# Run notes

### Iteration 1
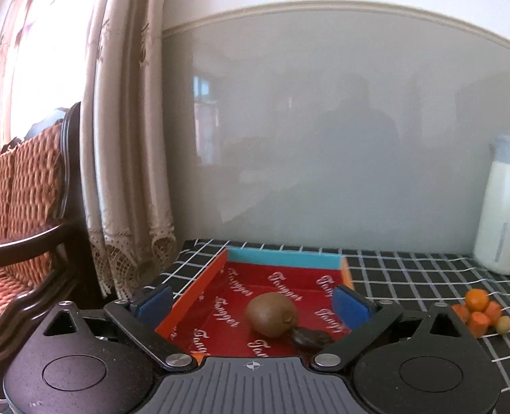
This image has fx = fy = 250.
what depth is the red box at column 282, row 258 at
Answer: 33.2 centimetres
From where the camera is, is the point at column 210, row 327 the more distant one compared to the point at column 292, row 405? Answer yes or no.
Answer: yes
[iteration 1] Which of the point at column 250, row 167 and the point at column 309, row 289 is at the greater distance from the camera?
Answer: the point at column 250, row 167

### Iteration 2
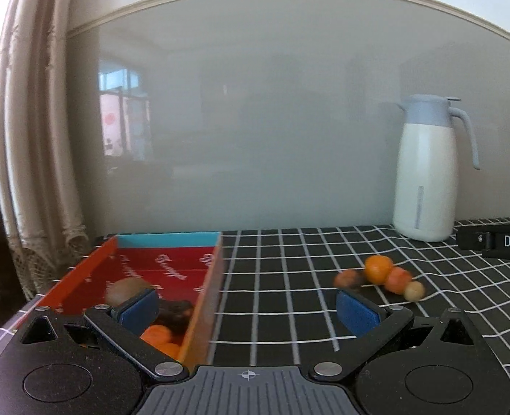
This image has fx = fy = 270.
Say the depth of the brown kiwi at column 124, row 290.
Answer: 24.6 centimetres
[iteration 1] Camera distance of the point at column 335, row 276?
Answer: 31.5 centimetres
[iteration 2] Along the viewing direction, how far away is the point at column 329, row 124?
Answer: 49.5 centimetres
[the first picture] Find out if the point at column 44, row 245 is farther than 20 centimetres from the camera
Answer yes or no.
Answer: yes
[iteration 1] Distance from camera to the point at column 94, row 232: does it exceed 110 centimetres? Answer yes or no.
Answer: no
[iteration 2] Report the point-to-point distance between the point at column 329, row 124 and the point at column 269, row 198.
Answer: 18.7 centimetres
